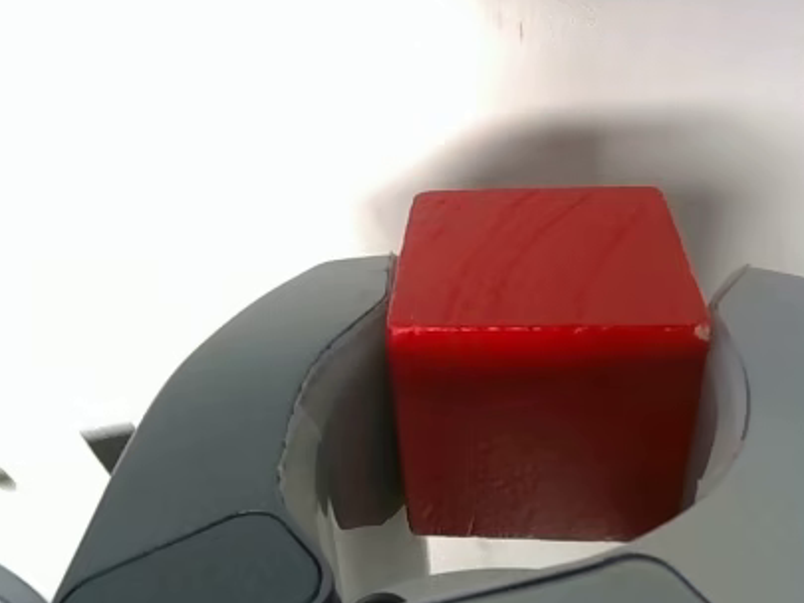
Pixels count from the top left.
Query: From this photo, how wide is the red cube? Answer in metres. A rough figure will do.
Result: 0.04 m.
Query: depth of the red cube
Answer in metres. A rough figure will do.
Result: 0.10 m.
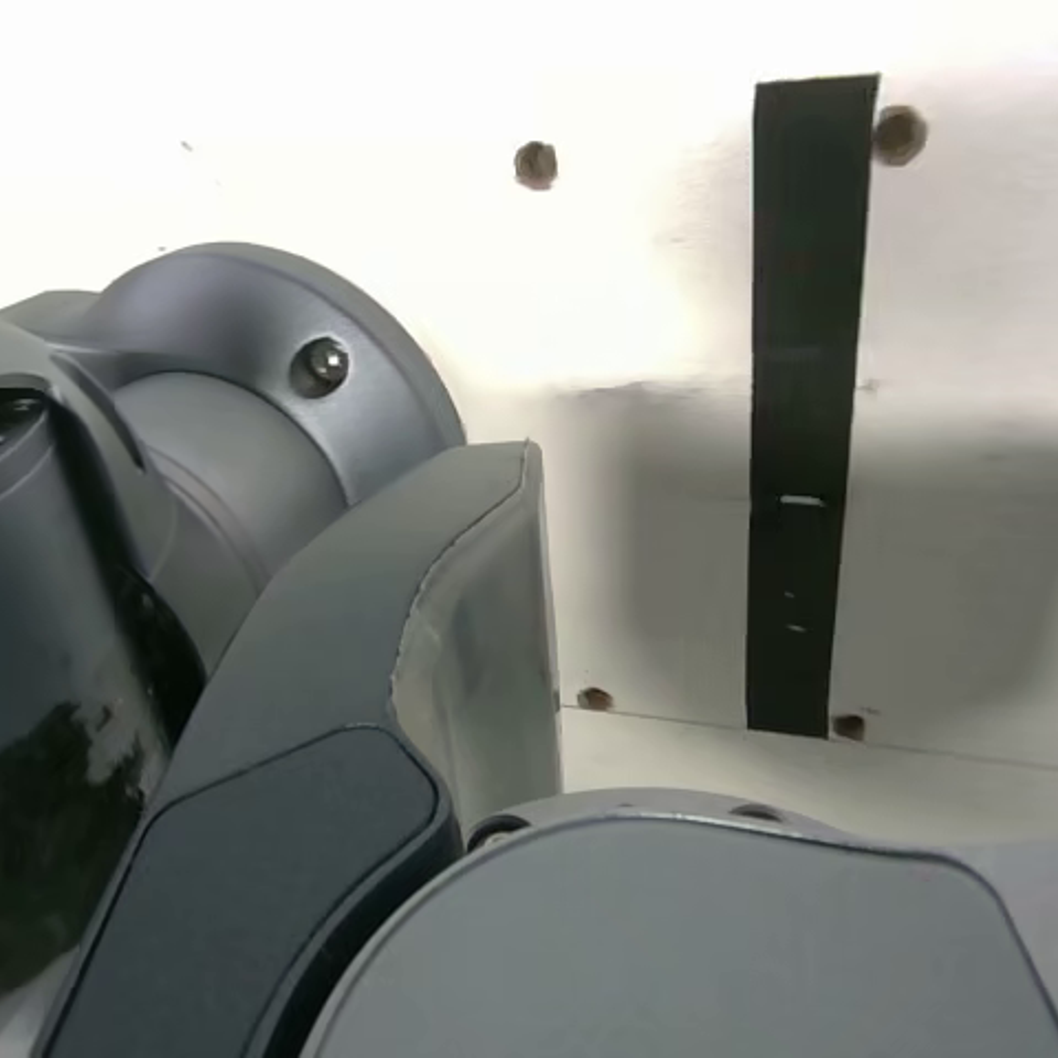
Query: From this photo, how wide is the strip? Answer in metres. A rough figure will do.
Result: 0.02 m.
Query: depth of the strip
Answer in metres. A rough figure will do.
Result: 0.17 m.
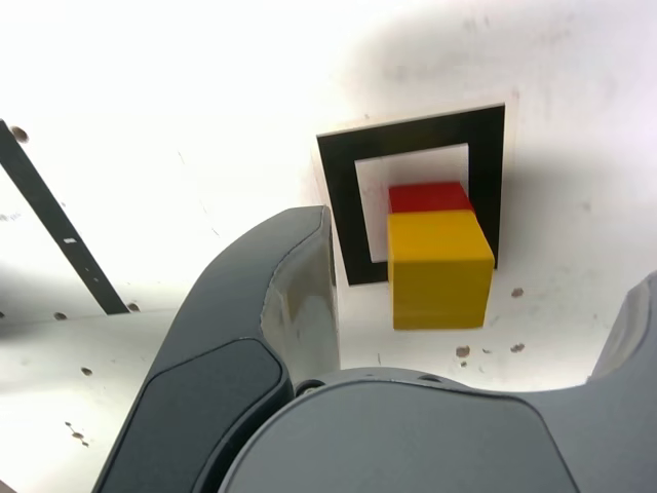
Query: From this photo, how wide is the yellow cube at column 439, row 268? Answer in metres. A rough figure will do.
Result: 0.04 m.
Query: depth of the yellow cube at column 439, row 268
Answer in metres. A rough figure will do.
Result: 0.17 m.
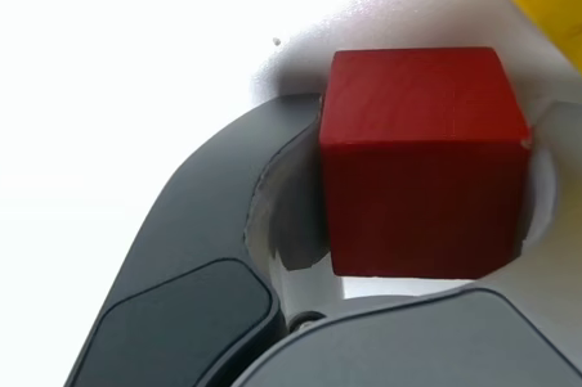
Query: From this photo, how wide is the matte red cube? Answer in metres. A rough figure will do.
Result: 0.04 m.
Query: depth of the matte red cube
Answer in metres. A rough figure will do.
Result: 0.10 m.
